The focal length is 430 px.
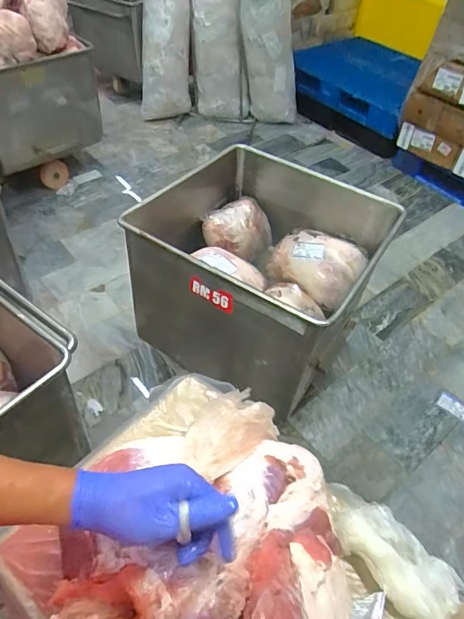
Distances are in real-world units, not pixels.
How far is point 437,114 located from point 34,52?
1864 millimetres

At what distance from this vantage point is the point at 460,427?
149.6cm

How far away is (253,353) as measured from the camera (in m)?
1.54

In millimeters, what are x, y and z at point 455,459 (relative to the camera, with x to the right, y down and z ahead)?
(733, 492, 1397)

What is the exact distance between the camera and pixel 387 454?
1.44m

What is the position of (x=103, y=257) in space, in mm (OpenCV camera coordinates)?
(-609, -247, 2023)

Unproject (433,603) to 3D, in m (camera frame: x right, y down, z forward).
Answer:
(0.244, 0.356, 0.516)

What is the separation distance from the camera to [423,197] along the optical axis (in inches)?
90.16

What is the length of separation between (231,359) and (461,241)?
1320mm

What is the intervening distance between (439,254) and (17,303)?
6.118 ft

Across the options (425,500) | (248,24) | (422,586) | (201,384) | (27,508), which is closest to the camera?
(27,508)

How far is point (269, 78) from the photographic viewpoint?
8.147ft

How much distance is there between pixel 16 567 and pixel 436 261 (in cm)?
198.2

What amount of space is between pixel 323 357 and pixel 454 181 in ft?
5.09

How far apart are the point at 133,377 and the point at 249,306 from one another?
767 mm

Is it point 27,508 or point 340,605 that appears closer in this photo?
point 27,508

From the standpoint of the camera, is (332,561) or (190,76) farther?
(190,76)

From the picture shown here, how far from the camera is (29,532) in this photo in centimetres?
57.6

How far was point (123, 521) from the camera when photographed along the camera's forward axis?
0.36 metres

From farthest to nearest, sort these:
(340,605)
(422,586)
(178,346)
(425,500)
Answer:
(178,346) → (425,500) → (422,586) → (340,605)

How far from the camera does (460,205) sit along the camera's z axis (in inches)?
89.10

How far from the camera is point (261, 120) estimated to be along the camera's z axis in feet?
8.97
